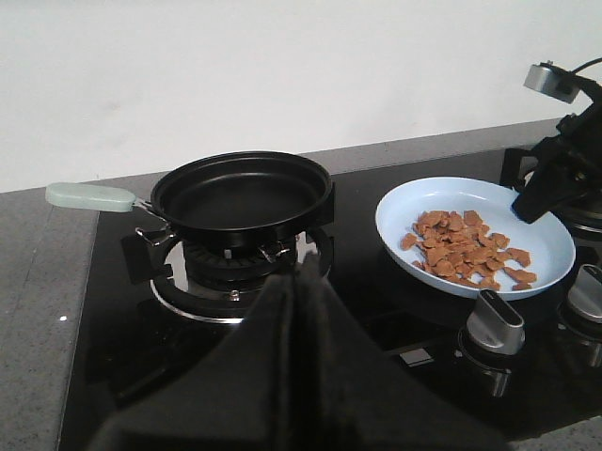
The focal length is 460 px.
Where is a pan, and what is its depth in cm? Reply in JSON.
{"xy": [239, 199], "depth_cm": 46.8}
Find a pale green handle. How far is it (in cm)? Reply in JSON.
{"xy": [85, 196], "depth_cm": 36.0}
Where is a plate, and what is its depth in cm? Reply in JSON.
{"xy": [546, 239], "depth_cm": 46.4}
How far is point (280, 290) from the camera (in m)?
0.106
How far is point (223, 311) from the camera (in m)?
0.386
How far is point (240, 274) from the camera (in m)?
0.405
